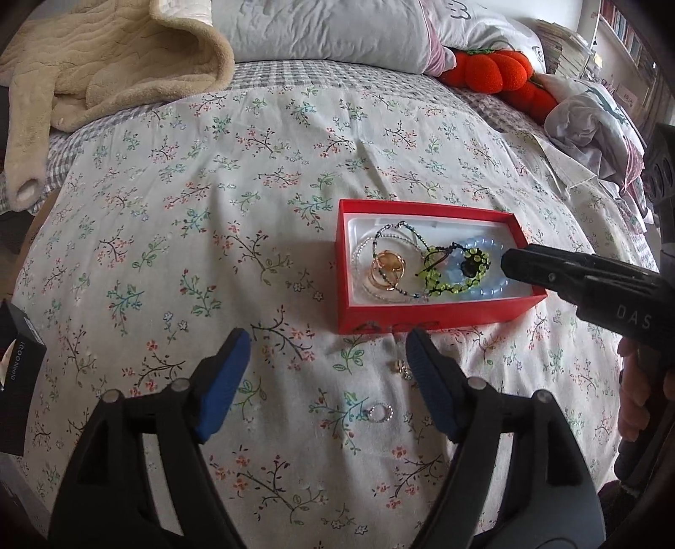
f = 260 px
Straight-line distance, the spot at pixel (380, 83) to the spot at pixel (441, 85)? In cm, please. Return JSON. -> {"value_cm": 29.5}
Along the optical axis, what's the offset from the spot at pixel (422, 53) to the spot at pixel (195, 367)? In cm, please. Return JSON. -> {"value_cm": -28.9}
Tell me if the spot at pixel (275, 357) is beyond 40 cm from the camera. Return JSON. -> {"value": false}
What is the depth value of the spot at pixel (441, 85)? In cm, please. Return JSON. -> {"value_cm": 56.0}
